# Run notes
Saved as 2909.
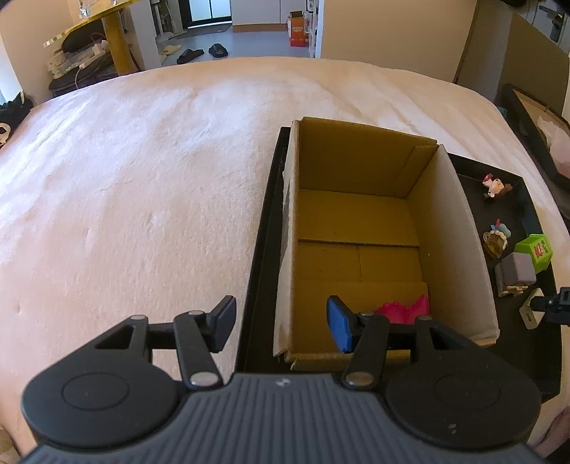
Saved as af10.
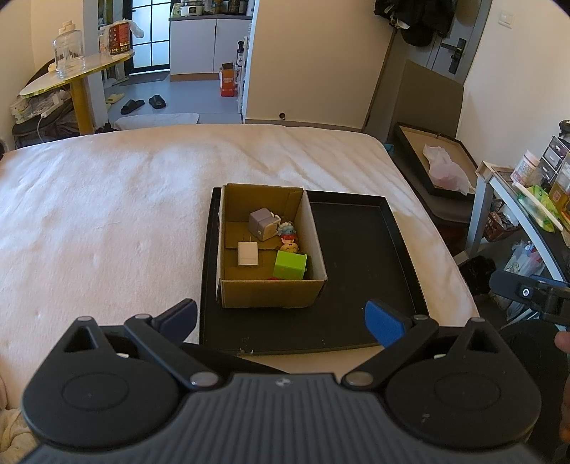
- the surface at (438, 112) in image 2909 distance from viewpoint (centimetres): 45.1
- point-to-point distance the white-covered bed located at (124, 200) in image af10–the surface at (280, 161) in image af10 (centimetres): 44.2
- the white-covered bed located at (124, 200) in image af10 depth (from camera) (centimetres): 55.9
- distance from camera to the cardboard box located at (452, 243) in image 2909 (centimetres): 20.4
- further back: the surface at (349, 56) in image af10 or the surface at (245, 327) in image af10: surface at (349, 56) in image af10
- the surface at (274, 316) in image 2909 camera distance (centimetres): 23.5
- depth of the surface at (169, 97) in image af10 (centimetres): 209.9
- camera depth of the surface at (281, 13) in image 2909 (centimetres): 191.8
